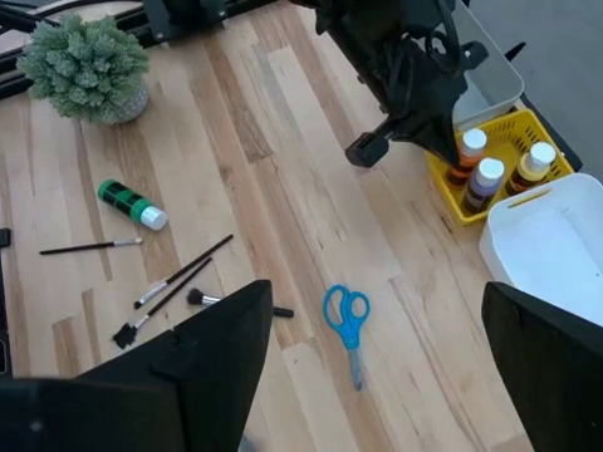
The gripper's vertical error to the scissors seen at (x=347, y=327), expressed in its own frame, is 9 in down.
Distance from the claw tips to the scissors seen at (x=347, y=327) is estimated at 15 in.
